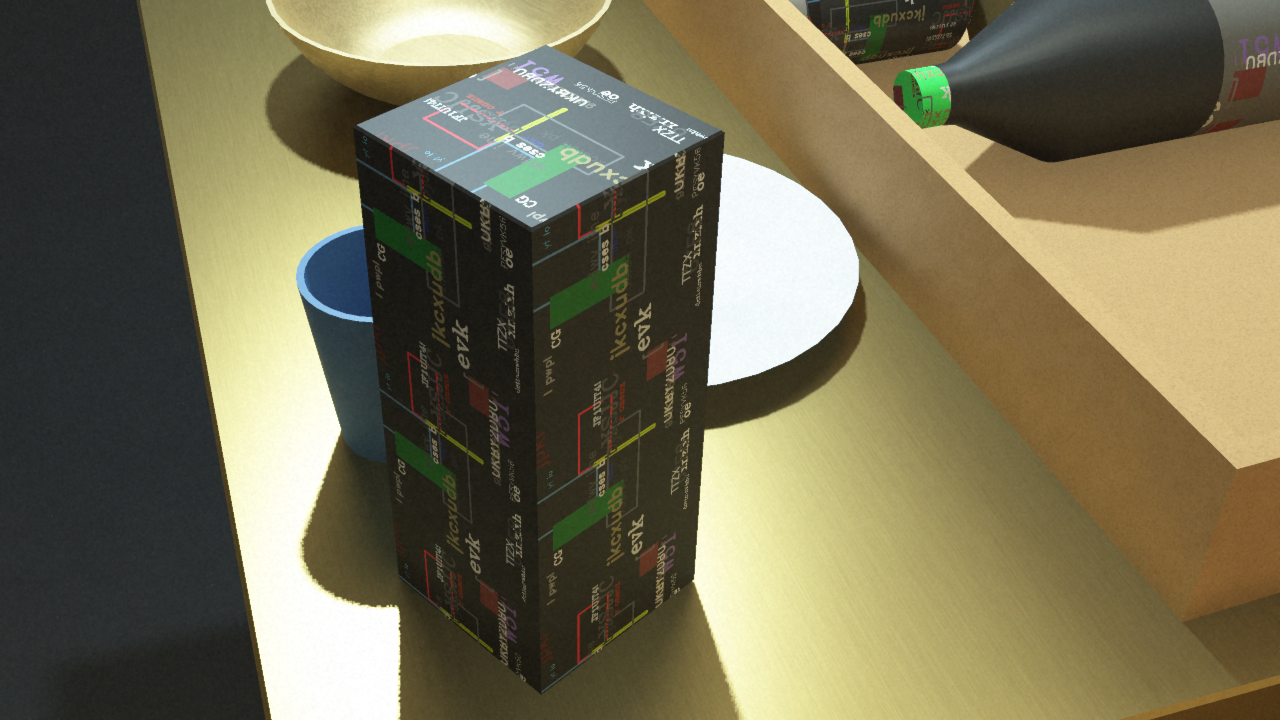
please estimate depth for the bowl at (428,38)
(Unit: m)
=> 0.901
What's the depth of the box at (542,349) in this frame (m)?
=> 0.435
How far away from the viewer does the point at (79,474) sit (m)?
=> 1.873
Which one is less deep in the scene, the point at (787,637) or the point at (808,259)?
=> point at (787,637)
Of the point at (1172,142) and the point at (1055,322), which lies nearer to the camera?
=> point at (1055,322)
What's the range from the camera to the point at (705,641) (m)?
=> 0.546
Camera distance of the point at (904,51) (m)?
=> 0.874
